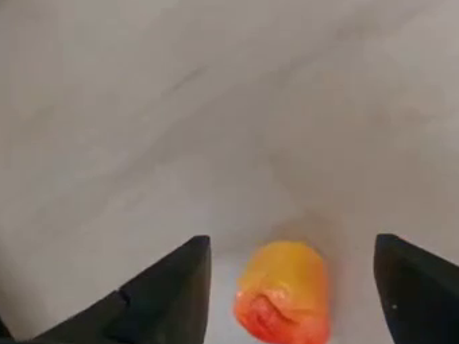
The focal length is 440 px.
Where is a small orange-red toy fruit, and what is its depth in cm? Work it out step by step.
Location: (285, 293)
Edge pixels: (241, 326), (331, 321)
Apparent span = √((331 − 241)² + (326 − 321)²) = 90 px
Real span ≈ 2.7 cm
Depth = focal length × real span ÷ apparent span = 440 × 2.7 ÷ 90 = 13.2 cm
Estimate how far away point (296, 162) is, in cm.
14.1
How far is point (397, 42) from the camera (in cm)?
13.0
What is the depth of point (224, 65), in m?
0.14
